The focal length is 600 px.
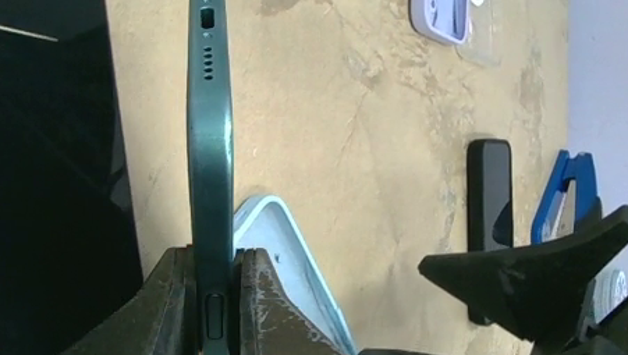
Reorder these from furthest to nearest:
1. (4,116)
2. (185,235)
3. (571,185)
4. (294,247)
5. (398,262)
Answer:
1. (571,185)
2. (398,262)
3. (294,247)
4. (185,235)
5. (4,116)

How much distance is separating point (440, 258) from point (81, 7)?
261 mm

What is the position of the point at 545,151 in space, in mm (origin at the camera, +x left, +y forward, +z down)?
(-247, 671, -29)

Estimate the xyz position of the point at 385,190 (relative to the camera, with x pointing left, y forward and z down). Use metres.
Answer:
(-0.043, 0.381, 0.008)

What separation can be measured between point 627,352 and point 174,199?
0.610 feet

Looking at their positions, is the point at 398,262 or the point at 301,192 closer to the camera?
the point at 301,192

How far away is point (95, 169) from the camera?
199 millimetres

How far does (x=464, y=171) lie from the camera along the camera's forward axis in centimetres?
48.6

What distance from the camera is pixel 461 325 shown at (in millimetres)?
484

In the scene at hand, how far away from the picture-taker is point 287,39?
29.9 centimetres

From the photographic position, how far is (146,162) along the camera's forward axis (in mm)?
227

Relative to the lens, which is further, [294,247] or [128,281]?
[294,247]

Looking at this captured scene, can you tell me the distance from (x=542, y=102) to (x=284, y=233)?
461 millimetres

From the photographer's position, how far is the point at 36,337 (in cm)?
18.1

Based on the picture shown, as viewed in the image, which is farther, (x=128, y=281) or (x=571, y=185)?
(x=571, y=185)

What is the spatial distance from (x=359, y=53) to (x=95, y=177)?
20.2 centimetres

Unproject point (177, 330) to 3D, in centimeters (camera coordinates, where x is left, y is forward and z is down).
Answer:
(2.2, 9.5, 2.4)

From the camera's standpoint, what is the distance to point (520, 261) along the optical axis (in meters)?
0.350

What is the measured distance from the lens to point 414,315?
0.417m

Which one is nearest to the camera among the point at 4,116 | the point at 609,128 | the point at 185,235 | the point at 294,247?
the point at 4,116

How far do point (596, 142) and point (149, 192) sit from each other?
673mm

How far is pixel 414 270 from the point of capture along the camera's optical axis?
41.6cm

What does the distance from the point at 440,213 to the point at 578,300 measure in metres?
0.126
